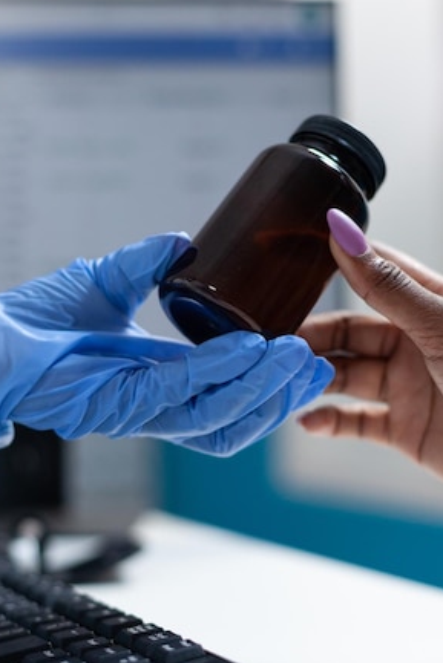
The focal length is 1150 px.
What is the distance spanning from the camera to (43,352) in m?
0.63

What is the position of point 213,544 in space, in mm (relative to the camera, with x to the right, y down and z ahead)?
(-7, 208, 1123)

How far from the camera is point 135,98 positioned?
1.10m

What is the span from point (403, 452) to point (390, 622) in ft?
0.39

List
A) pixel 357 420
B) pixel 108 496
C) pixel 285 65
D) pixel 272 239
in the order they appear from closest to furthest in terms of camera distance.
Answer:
pixel 272 239 < pixel 357 420 < pixel 285 65 < pixel 108 496

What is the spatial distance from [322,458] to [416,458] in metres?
0.52

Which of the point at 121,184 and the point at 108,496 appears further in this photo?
the point at 108,496

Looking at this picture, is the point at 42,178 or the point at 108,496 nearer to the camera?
the point at 42,178

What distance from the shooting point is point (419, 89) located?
46.1 inches

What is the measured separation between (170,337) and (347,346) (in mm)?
176

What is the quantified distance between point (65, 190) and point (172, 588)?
409mm

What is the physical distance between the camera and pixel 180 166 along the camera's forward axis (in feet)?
3.61

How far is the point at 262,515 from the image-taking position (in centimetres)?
137

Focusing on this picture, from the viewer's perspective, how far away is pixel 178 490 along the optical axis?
1.48 m

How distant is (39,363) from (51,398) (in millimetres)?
23

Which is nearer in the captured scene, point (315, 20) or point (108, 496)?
point (315, 20)

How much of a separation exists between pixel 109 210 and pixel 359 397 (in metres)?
0.38

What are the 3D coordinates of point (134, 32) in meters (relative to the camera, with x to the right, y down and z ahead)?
(-0.08, -0.28, 1.10)

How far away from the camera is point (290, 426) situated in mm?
1344

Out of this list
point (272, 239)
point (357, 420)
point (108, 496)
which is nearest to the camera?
point (272, 239)

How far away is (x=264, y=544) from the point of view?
1.17m

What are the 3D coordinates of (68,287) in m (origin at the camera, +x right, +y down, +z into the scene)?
(-0.09, -0.03, 0.69)

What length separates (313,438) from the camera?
1.33 meters
